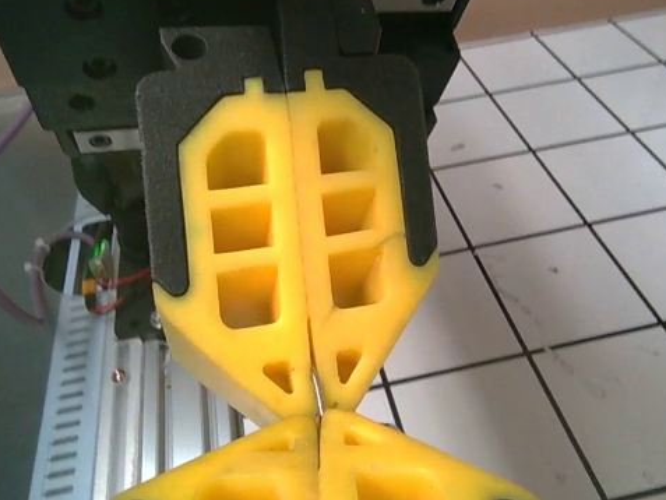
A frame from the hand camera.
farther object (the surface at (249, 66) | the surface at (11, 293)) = The surface at (11, 293)
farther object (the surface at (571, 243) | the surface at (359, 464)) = The surface at (571, 243)
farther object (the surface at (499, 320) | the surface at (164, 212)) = The surface at (499, 320)
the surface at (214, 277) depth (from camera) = 9.1 cm
